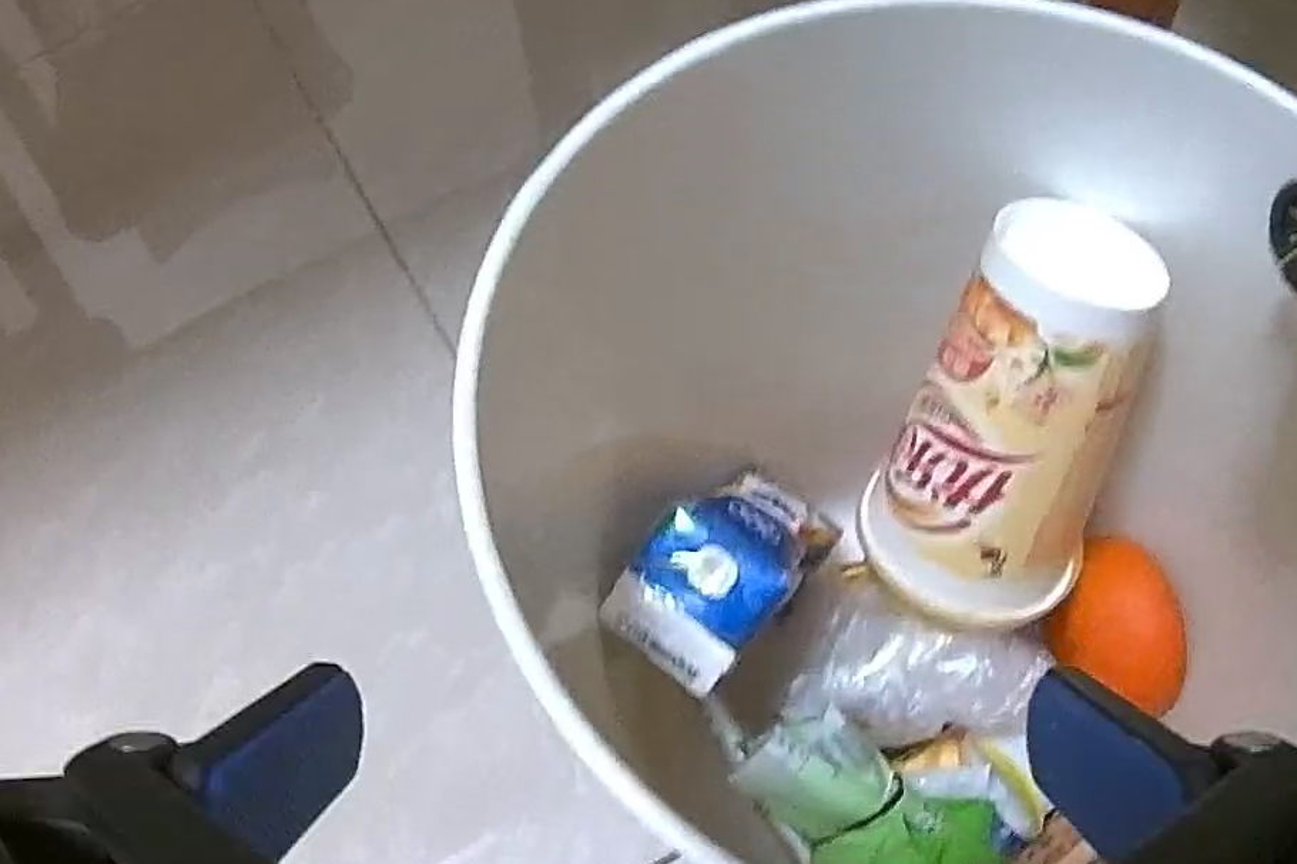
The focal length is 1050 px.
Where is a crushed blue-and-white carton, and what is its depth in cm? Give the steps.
Location: (711, 571)
Endpoints: (654, 525), (774, 619)
Apparent span = √((774 - 654)² + (619 - 525)²) = 152 px
True span ≈ 4.3 cm
Distance = focal length · true span / apparent span = 1050 · 4.3 / 152 = 29.7 cm
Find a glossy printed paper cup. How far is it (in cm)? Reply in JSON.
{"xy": [1006, 412], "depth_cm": 27.5}
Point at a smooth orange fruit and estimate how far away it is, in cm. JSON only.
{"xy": [1120, 615], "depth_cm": 33.7}
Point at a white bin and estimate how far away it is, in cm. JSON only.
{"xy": [565, 265], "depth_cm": 25.2}
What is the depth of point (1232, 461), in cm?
29.3
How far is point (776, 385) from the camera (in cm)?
32.7
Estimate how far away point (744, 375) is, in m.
0.319
